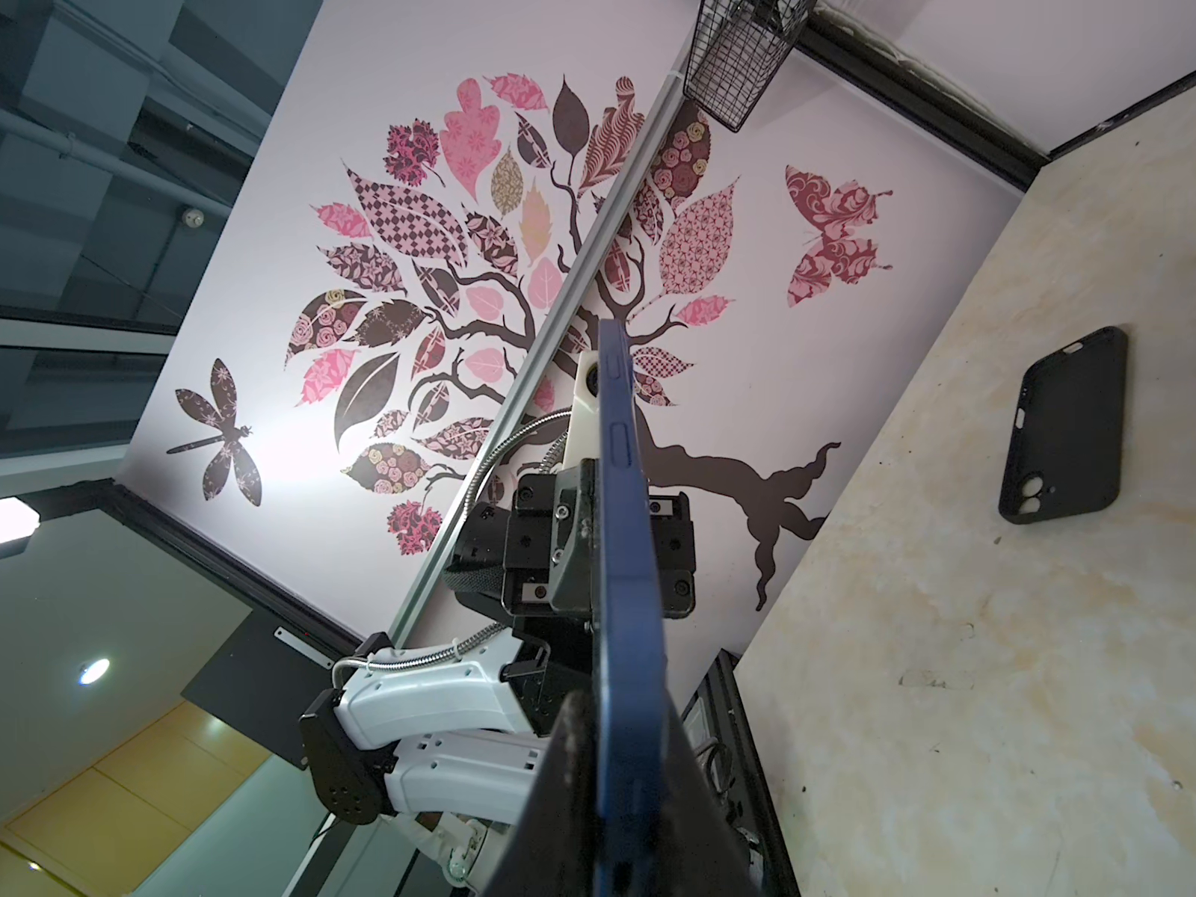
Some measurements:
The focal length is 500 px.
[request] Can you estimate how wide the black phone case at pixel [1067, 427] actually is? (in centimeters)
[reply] 7.9
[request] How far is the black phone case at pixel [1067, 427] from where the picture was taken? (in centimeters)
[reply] 36.9
